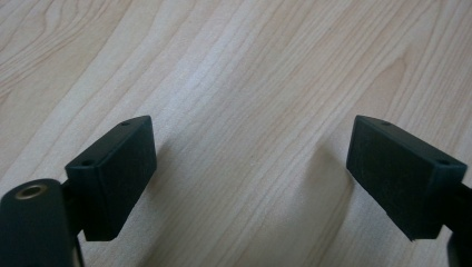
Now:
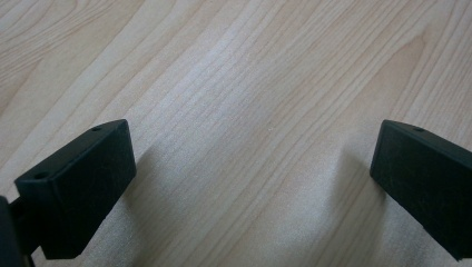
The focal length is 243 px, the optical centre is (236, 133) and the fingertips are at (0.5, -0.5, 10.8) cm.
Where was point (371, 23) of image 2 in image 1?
[354, 44]
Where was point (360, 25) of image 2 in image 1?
[343, 46]
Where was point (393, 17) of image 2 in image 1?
[375, 37]
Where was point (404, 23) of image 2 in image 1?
[387, 44]
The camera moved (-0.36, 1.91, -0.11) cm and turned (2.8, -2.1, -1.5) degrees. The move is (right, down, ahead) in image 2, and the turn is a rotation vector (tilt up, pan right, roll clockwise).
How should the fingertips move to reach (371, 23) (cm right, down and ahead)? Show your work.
Same point in image 1: (354, 44)
Lens distortion: small
Corrected for the turn = (354, 44) rotated by (-2.8, 2.1, 1.5) degrees = (365, 59)
Shift in y = 59 − 23 = 36 px
Pixels from centre = 59 − 133 = -74 px
Depth = (focal length × move down − pixels from centre × move ahead) / shift = (243 × 1.91 − (-74) × (-0.11)) / 36 = (464.13 − 8.14) / 36 = 455.99 / 36 = 12.7 cm
Right of the camera ≈ 7.2 cm
Down from the camera ≈ -5.8 cm
Offset = (right, down, depth) − fingertips = (7.2, -5.8, 12.7) − (0.5, -0.5, 10.8) = (6.7, -5.3, 1.9) cm
Is that point where the fingertips would close? no
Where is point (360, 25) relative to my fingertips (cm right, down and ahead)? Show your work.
Same point in image 1: (343, 46)
Lens distortion: small
Corrected for the turn = (343, 46) rotated by (-2.8, 2.1, 1.5) degrees = (354, 61)
Shift in y = 61 − 25 = 36 px
Pixels from centre = 61 − 133 = -72 px
Depth = (focal length × move down − pixels from centre × move ahead) / shift = (243 × 1.91 − (-72) × (-0.11)) / 36 = (464.13 − 7.92) / 36 = 456.21 / 36 = 12.7 cm
Right of the camera ≈ 6.6 cm
Down from the camera ≈ -5.8 cm
Offset = (right, down, depth) − fingertips = (6.6, -5.8, 12.7) − (0.5, -0.5, 10.8) = (6.1, -5.3, 1.9) cm
Is that point where the fingertips would close? no
